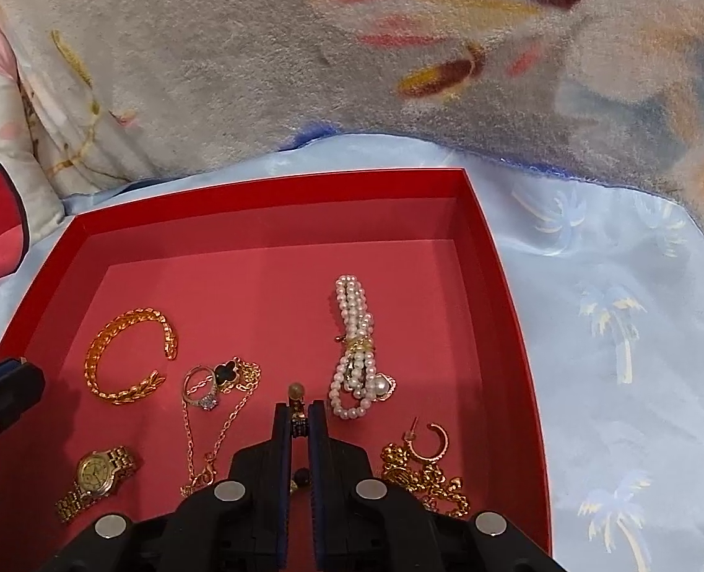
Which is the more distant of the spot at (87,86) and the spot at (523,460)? spot at (87,86)
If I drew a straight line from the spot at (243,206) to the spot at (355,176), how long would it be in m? 0.065
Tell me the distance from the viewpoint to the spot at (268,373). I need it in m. 0.173
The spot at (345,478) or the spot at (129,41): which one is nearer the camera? spot at (345,478)
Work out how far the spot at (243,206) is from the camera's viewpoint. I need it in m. 0.206
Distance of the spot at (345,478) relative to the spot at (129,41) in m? 0.306
